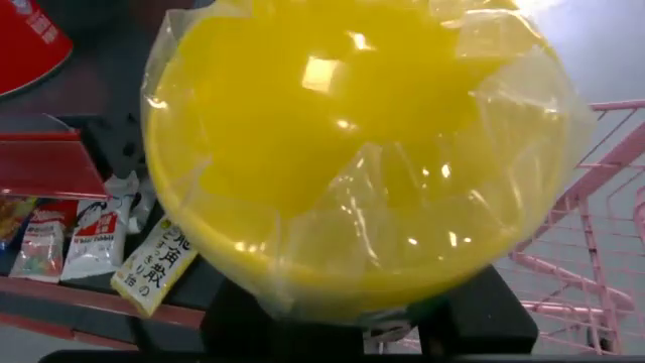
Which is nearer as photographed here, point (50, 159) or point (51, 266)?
point (50, 159)

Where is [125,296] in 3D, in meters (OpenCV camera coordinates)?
(-0.329, 0.191, 0.550)

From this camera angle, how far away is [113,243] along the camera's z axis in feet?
2.016

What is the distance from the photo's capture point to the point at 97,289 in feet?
1.975

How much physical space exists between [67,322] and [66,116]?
3.975 ft

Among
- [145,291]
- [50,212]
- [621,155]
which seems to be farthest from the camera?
[50,212]

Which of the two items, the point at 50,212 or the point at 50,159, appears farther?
the point at 50,212

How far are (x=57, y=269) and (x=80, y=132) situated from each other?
660 mm

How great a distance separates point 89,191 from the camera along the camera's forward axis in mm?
169

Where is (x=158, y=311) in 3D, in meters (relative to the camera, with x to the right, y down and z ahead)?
(-0.274, 0.215, 0.552)

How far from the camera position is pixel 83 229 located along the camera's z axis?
0.639m

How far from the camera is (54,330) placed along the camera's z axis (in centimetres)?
104.1

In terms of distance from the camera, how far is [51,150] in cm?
15.7

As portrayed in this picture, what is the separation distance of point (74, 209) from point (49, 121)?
651mm

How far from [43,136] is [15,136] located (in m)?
0.019

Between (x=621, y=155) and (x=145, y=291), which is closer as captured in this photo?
(x=621, y=155)

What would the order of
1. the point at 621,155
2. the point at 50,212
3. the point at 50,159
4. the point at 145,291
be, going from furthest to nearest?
the point at 50,212
the point at 145,291
the point at 621,155
the point at 50,159

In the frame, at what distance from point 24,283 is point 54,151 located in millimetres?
713

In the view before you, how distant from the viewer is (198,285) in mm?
556

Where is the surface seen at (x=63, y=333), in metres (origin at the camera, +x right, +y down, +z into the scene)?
(-0.807, 0.470, 1.029)

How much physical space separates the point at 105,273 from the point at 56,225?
0.162 metres

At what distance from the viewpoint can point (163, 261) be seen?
1.871 feet

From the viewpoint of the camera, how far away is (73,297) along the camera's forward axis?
24.66 inches
